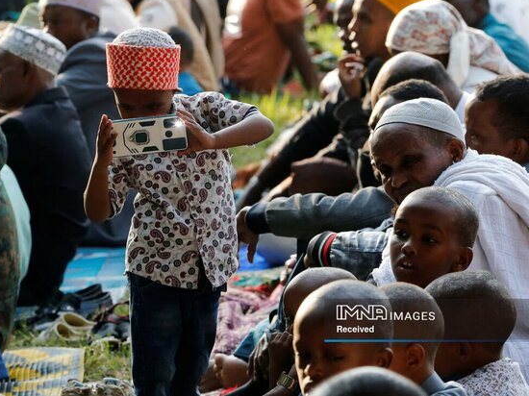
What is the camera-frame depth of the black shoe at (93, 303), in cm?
1345.3
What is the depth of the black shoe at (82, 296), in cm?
1359.4
